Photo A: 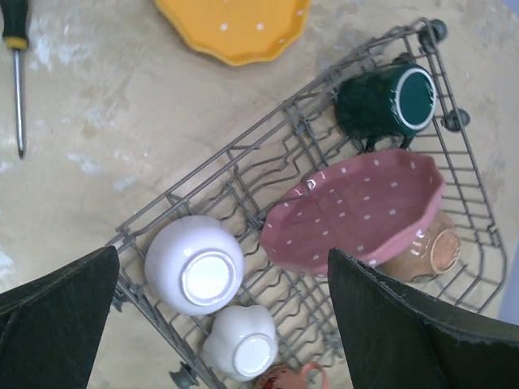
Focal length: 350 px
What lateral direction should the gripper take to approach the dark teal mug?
right

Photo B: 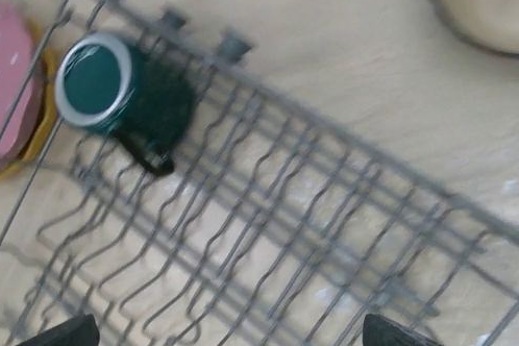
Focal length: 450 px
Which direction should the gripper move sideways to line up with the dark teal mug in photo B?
left

